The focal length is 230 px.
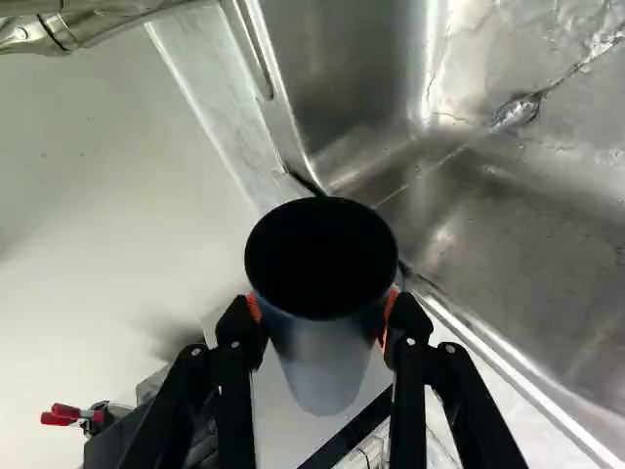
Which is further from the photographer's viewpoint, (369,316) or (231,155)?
(231,155)

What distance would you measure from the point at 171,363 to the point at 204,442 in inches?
10.83

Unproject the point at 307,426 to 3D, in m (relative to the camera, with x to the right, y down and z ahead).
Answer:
(-0.022, 0.282, 0.359)

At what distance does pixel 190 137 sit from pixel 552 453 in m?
0.62

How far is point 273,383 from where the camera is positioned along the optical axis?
1.343ft

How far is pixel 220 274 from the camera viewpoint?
1.906 feet

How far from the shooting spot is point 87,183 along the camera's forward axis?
1.147 ft

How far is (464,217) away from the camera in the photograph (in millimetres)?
280

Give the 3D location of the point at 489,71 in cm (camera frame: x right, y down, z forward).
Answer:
(19.9, -20.4, 27.0)

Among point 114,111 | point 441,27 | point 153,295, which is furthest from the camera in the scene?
point 153,295

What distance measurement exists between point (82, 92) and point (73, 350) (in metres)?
0.51

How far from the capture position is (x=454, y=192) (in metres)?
0.30

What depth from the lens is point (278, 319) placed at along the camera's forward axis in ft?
0.33

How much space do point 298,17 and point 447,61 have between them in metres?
0.20

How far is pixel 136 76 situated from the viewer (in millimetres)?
316

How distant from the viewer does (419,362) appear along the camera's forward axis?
0.11 meters

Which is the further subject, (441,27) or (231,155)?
(231,155)

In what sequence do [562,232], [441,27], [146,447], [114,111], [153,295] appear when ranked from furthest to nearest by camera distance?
[153,295] > [114,111] > [441,27] > [562,232] > [146,447]

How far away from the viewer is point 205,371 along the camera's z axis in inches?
4.48

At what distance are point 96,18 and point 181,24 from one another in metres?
0.13

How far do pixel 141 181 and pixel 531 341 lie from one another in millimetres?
544

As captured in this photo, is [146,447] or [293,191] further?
[293,191]

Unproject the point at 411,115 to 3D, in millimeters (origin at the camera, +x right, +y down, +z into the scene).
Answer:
(140, -198, 359)
